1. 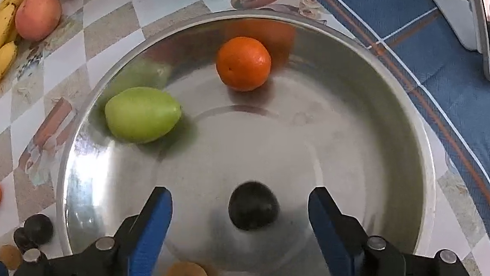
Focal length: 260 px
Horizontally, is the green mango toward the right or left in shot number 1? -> left
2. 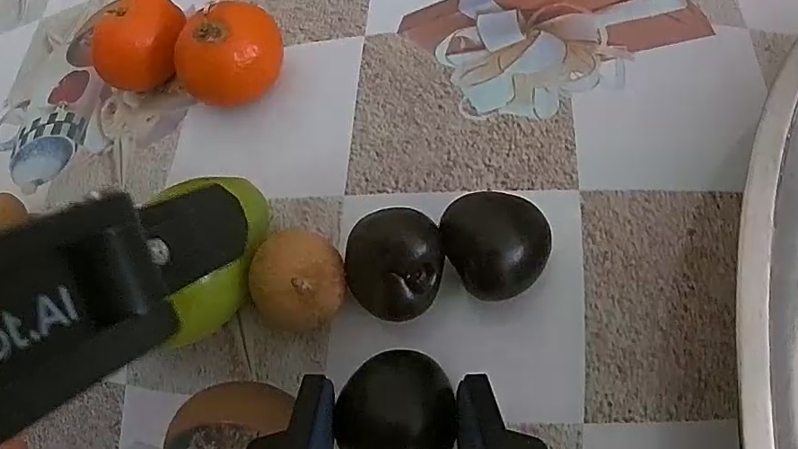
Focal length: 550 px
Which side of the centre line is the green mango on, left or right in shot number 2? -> left
